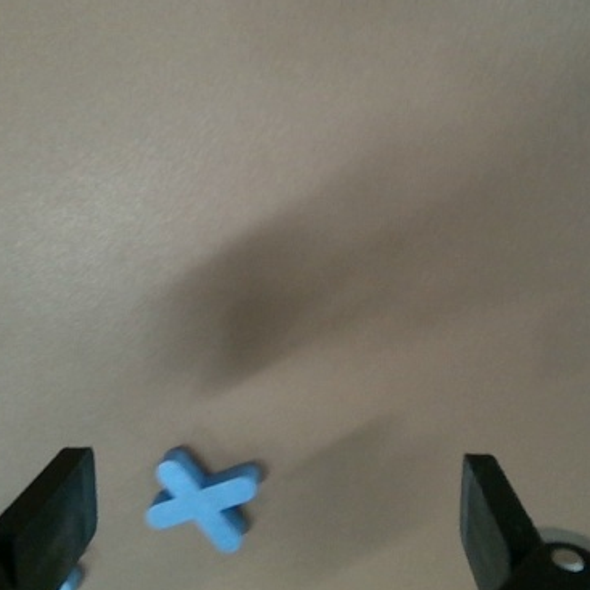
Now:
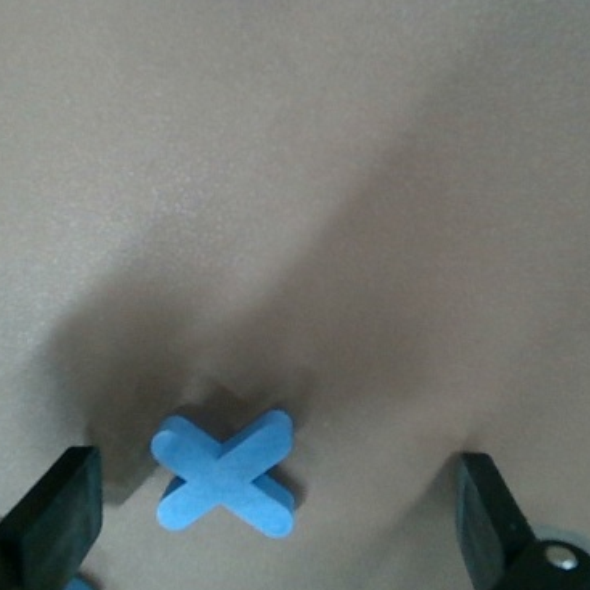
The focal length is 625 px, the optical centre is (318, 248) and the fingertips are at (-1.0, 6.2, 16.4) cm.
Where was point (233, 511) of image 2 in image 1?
[201, 527]
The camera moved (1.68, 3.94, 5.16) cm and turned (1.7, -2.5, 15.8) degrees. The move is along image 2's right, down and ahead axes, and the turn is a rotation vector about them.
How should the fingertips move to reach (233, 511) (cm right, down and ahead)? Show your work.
In image 1: (201, 527)
Lens distortion: small
Corrected for the turn = (201, 527) rotated by (-1.7, 2.5, -15.8) degrees = (311, 566)
Parallax in x = 311 − 233 = 78 px
Pixels from centre = 311 − 318 = -7 px
Depth = (focal length × move right − pixels from centre × move ahead) / parallax = (625 × 1.68 − (-7) × 5.16) / 78 = (1050 − (-36.12)) / 78 = 1086.12 / 78 = 13.9 cm
Right of the camera = (x − centre x) × depth / focal length = (233 − 318) × 13.9 / 625 = -1.9 cm
Down from the camera = (y − centre y) × depth / focal length = (511 − 248) × 13.9 / 625 = 5.8 cm
Offset = (right, down, depth) − fingertips = (-1.9, 5.8, 13.9) − (-1.0, 6.2, 16.4) = (-0.9, -0.4, -2.5) cm
Is that point where the fingertips would close? yes
